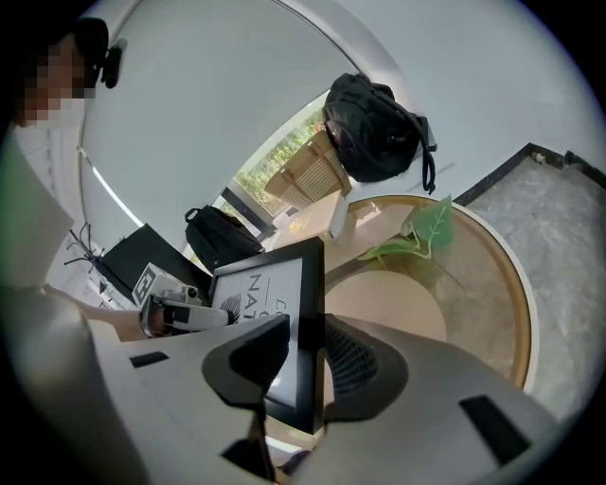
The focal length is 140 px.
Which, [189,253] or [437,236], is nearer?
[437,236]

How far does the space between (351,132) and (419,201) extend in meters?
0.27

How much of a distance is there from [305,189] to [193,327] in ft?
1.82

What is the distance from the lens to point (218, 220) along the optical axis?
0.74m

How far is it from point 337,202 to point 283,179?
0.31 metres

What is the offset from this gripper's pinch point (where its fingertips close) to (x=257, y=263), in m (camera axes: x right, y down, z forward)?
(-0.049, -0.030, 0.051)

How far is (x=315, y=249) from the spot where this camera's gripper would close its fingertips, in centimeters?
5.5

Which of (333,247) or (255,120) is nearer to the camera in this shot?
(333,247)

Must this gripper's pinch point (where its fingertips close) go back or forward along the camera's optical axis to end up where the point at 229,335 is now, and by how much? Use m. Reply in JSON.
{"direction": "back", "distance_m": 0.040}

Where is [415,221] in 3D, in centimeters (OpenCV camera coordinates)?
(17.1, -3.5, 19.1)

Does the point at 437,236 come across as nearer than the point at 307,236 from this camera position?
Yes

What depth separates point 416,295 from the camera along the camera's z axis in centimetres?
33.6

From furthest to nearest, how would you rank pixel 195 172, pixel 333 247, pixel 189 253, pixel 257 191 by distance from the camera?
pixel 189 253 → pixel 257 191 → pixel 195 172 → pixel 333 247

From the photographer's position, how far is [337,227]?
0.32 meters

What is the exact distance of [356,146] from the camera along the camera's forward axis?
0.36 meters

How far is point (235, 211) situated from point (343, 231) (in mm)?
775

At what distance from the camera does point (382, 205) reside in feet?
1.07

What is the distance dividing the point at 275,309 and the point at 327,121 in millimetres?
600

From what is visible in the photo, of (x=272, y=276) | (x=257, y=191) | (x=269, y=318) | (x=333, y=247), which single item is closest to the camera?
(x=269, y=318)

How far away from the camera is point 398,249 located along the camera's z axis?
181 millimetres

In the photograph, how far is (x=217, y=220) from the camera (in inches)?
29.22

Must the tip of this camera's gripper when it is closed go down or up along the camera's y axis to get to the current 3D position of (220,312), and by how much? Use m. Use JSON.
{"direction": "down", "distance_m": 0.031}

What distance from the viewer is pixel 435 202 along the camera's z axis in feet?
0.63

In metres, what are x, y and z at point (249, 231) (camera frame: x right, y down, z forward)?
(-0.352, -0.076, 0.859)

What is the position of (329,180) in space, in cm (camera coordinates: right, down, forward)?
(10.0, -26.1, 55.9)

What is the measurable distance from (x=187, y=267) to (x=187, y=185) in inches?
20.09

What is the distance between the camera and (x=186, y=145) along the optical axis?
0.56 meters
